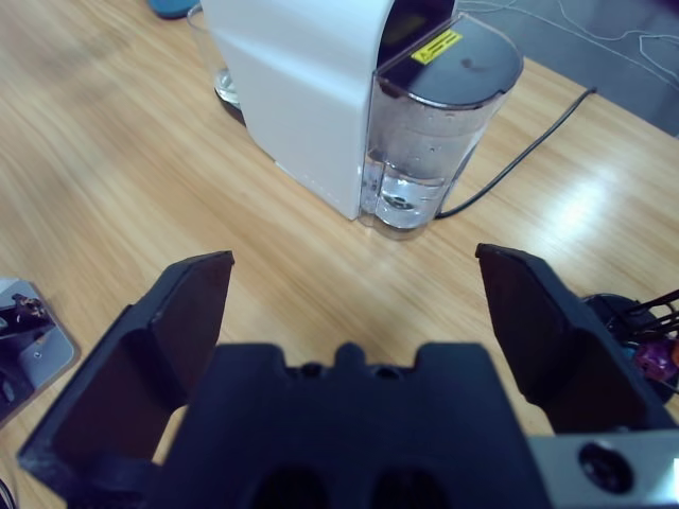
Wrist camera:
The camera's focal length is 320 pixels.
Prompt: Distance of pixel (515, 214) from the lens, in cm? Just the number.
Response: 36.1

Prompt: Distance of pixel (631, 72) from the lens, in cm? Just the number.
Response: 176.9

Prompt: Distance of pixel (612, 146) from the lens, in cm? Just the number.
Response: 41.4

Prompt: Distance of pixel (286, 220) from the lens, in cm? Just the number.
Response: 34.7

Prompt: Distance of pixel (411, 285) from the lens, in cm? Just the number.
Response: 31.9

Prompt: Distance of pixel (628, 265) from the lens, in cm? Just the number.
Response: 33.8

